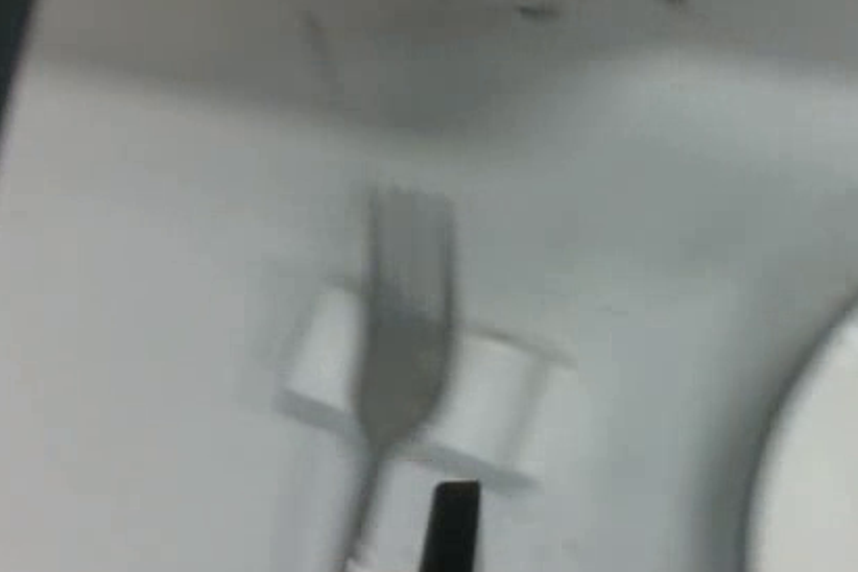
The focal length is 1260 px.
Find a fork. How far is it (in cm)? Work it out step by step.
Position in the image: (412, 230)
Edges: (355, 385), (443, 392)
Span in pixels = sqrt((443 - 355)**2 + (392 - 385)**2) = 88 px
Real span ~ 2.4 cm
Distance from the camera = focal length * real span / span in pixels = 1260 * 2.4 / 88 = 34.4 cm
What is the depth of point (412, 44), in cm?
36.1
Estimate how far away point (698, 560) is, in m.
0.32
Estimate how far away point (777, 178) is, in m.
0.33
